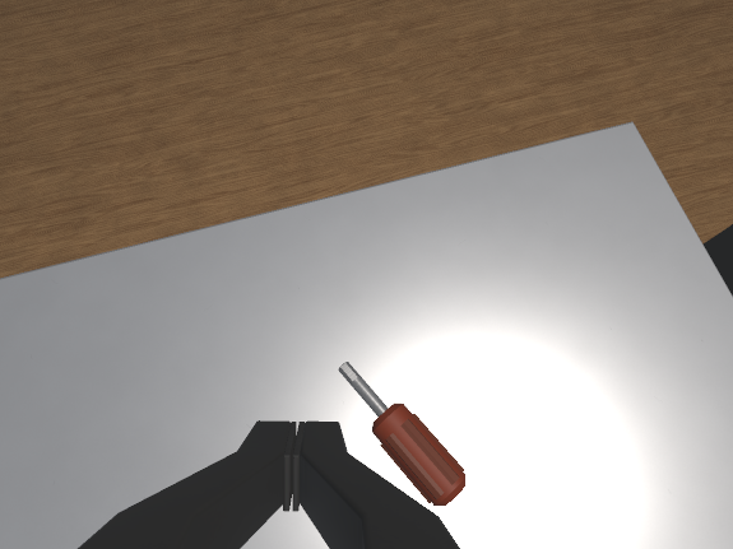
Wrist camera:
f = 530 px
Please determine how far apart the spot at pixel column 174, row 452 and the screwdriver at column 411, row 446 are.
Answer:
12.1 cm
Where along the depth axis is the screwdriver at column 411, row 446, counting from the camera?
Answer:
25.0 cm
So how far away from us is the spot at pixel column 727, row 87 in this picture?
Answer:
131.8 cm
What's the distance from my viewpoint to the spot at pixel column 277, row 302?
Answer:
29.7 cm
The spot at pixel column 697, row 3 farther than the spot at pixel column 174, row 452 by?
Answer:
114.7 cm
